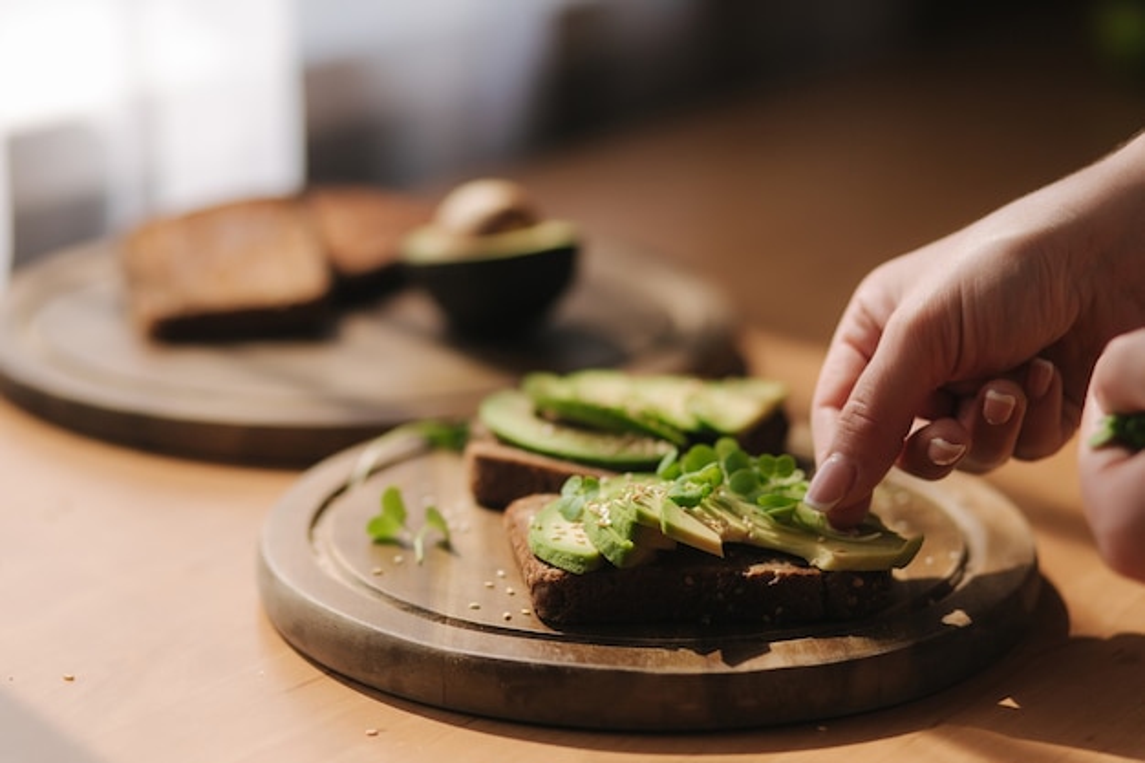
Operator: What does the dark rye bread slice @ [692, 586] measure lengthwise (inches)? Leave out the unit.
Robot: 5
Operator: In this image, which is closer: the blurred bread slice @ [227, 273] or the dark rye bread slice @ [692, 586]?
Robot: dark rye bread slice
